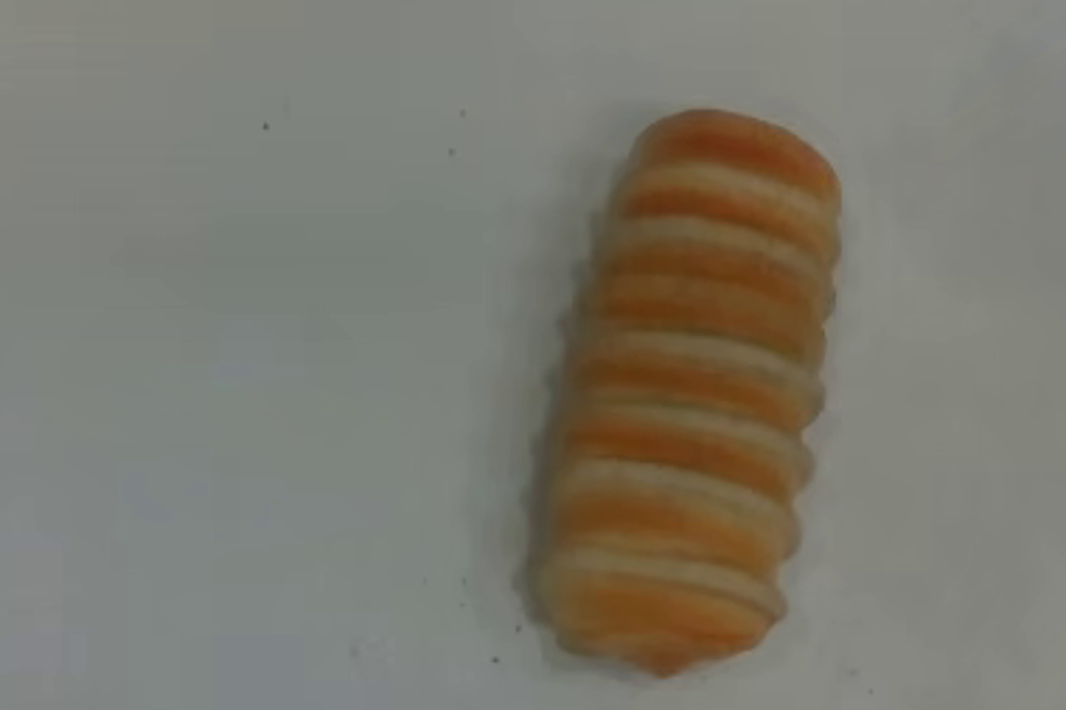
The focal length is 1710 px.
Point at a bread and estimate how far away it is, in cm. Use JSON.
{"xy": [688, 388], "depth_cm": 41.5}
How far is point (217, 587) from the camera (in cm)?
42.6
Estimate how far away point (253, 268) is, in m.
0.451
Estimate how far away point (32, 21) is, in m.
0.461
